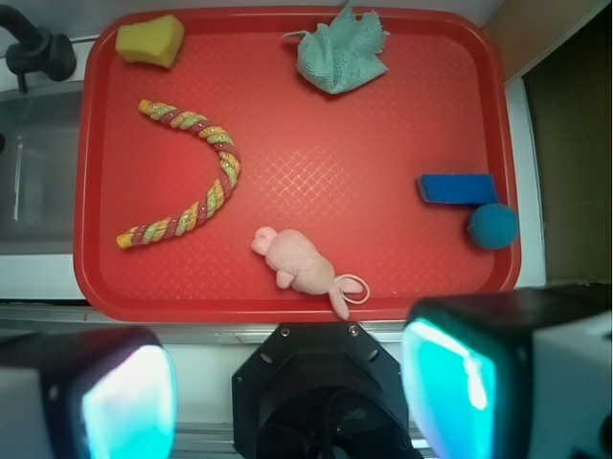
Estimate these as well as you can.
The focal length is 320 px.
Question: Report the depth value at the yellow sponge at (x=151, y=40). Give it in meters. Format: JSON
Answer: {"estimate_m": 0.290}

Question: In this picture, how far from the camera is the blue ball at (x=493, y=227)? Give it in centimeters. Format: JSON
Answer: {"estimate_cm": 27.4}

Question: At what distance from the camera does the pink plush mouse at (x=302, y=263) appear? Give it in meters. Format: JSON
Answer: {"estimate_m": 0.267}

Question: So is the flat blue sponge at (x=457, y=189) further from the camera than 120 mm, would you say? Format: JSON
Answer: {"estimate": true}

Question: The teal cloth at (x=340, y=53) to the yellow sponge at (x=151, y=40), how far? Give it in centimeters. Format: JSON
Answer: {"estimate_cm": 18.1}

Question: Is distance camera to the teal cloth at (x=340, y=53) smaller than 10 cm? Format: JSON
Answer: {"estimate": false}

